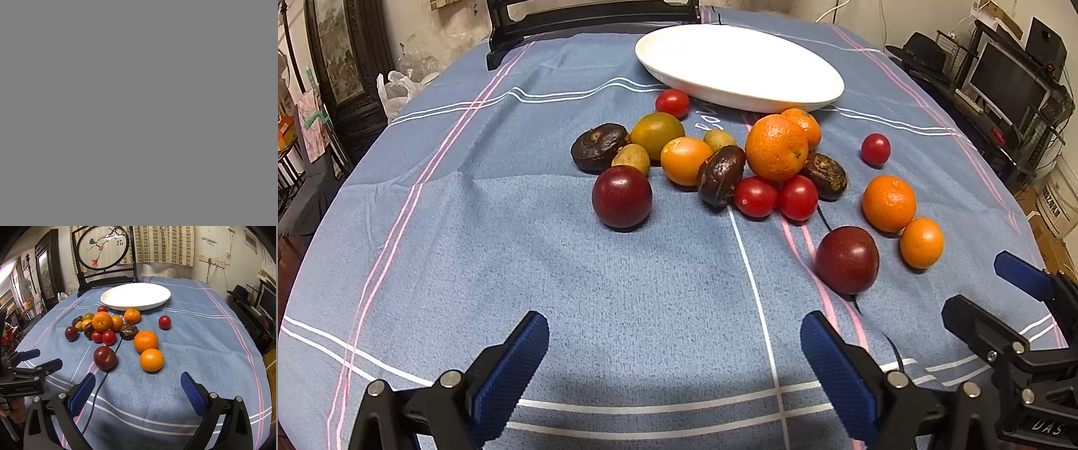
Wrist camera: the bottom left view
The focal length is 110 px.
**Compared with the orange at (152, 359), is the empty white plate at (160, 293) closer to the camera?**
No.

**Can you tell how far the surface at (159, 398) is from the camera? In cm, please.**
14.2 centimetres.

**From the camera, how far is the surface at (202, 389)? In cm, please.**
7.2 centimetres.

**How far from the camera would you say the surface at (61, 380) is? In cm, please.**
16.4 centimetres.

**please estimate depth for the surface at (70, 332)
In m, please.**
0.231 metres.

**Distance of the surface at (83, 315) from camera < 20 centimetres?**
No.

